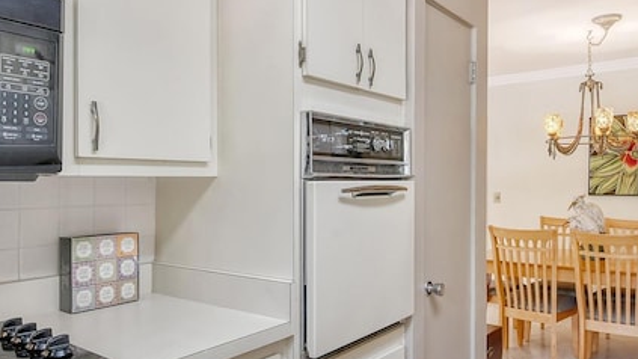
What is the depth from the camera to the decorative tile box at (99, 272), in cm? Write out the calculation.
Opposite edges: (99, 234), (99, 309)
Physical size across the view ≈ 22.5 cm
Apparent size = 309 - 234 = 75 px
Focal length ≈ 530 px
Depth = focal length · physical size / apparent size = 530 · 22.5 / 75 = 159.0 cm
